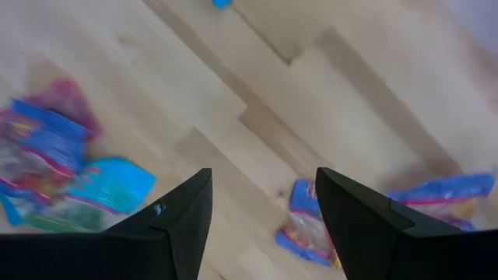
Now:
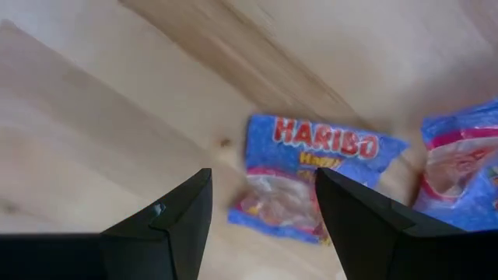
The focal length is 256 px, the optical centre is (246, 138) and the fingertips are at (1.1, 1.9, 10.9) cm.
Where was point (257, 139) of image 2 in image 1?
[298, 193]
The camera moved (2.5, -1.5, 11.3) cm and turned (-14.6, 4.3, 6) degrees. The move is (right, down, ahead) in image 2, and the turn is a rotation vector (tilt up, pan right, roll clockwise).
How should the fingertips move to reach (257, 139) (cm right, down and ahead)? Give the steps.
Same point in image 1: (298, 193)
Lens distortion: small
Corrected for the turn = (298, 193) rotated by (14.6, -4.3, -6) degrees = (279, 122)
Parallax in x = 279 − 257 = 22 px
Pixels from centre = 279 − 246 = 33 px
Depth = (focal length × move right − pixels from centre × move ahead) / parallax = (256 × 2.5 − 33 × 11.3) / 22 = (640 − 372.9) / 22 = 267.1 / 22 = 12.1 cm
Right of the camera = (x − centre x) × depth / focal length = (257 − 246) × 12.1 / 256 = 0.5 cm
Down from the camera = (y − centre y) × depth / focal length = (139 − 138) × 12.1 / 256 = 0.0 cm
Offset = (right, down, depth) − fingertips = (0.5, 0.0, 12.1) − (1.1, 1.9, 10.9) = (-0.6, -1.9, 1.2) cm
If I closed now, would that point be between the fingertips? no
